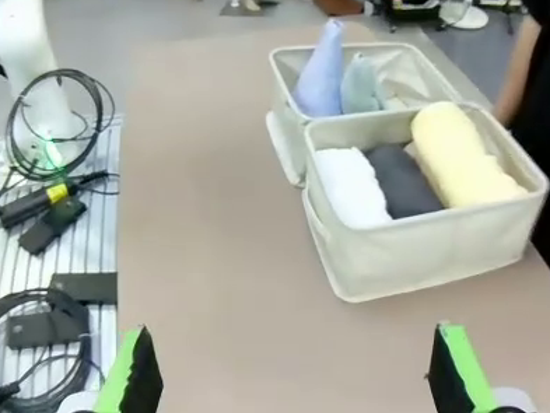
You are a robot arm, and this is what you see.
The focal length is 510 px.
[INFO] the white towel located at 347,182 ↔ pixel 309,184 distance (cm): 5
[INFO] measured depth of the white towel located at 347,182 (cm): 65
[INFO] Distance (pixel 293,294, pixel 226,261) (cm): 11
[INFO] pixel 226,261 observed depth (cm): 70
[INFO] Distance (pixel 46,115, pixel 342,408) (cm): 84
